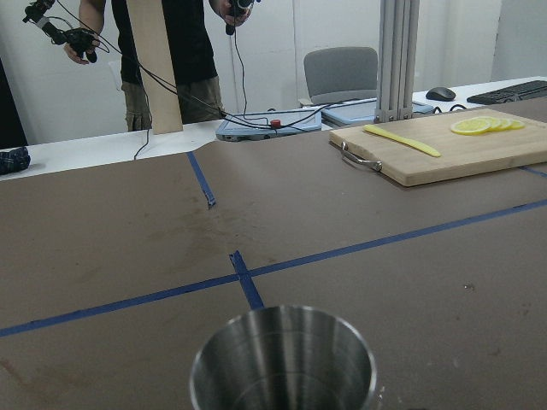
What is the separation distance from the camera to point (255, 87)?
2.61 metres

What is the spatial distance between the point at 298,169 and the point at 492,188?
24.9cm

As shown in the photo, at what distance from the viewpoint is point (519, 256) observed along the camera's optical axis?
34.2 centimetres

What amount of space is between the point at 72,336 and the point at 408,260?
27.6 cm

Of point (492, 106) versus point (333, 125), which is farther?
point (333, 125)

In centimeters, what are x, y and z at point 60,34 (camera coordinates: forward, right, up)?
(128.3, -69.3, 56.1)

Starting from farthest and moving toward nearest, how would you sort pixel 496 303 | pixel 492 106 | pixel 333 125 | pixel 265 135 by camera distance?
pixel 333 125
pixel 265 135
pixel 492 106
pixel 496 303

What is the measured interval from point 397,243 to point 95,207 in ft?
1.21

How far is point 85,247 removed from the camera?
412 mm

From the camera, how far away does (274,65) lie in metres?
2.60

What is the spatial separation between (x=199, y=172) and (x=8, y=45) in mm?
2114

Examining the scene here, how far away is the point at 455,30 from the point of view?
2493 mm

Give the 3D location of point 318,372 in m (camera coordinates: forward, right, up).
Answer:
(0.164, 0.018, -0.068)

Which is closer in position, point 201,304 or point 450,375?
point 450,375

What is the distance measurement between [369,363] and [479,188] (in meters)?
0.41

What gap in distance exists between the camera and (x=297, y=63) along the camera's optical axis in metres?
2.64

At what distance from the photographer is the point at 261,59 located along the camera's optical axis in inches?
100.41

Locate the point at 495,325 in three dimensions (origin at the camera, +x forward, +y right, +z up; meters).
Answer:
(0.270, 0.151, -0.081)

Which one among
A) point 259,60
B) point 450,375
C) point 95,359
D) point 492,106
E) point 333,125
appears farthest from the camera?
point 259,60

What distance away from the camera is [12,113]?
82.51 inches

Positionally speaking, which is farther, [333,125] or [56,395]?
[333,125]

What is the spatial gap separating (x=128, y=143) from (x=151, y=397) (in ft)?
3.43

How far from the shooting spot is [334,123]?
1179 millimetres
